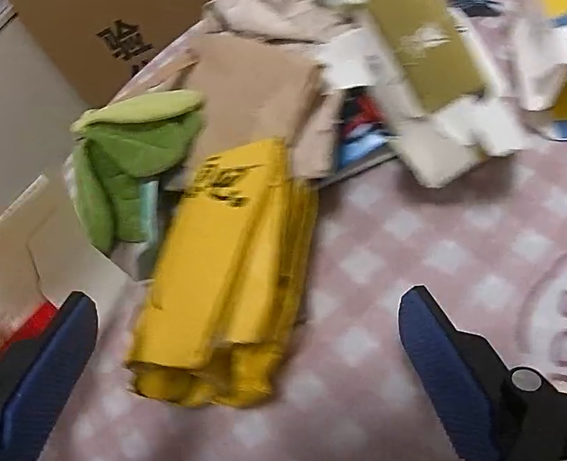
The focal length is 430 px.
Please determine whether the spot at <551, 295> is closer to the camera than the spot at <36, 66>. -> yes
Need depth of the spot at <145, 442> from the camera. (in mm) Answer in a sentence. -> The spot at <145, 442> appears at a camera distance of 154 mm.
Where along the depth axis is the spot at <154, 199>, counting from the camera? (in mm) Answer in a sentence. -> From where the picture was taken, the spot at <154, 199> is about 210 mm away.
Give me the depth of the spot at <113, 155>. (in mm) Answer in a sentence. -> In camera coordinates, the spot at <113, 155> has a depth of 214 mm.
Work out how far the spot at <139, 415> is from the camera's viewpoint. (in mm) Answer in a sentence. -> The spot at <139, 415> has a depth from the camera of 163 mm.
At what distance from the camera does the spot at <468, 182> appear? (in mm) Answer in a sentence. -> The camera sees the spot at <468, 182> at a depth of 169 mm.
